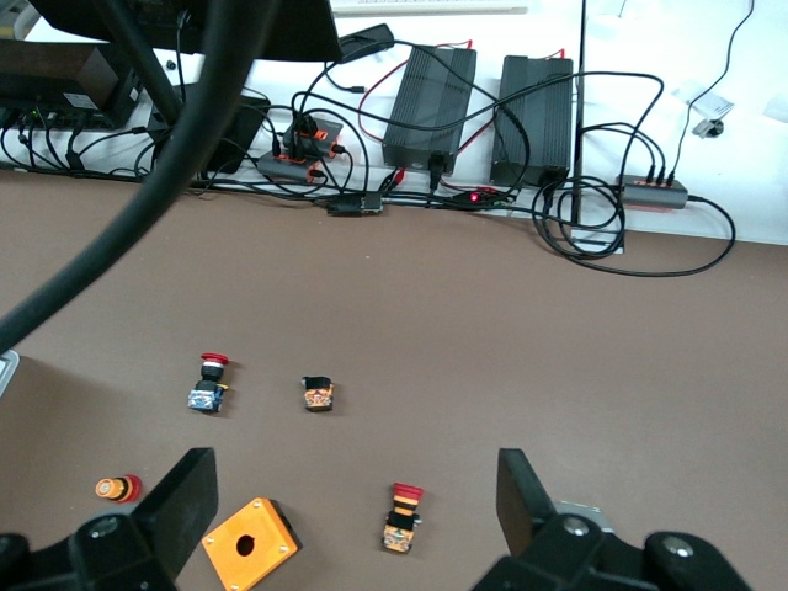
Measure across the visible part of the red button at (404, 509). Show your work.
Physical size ≈ 7.6 cm
Edges: (395, 552), (410, 485)
Size in the image = √((410 − 395)² + (552 − 485)²) = 69 px
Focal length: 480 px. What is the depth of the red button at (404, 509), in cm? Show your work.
Depth = focal length × physical size / size in the image = 480 × 7.6 / 69 = 52.9 cm
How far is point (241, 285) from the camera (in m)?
0.745
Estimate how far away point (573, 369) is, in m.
0.650
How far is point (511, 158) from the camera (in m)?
0.744
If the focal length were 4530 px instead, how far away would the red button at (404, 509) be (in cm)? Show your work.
Depth = focal length × physical size / size in the image = 4530 × 7.6 / 69 = 499.0 cm
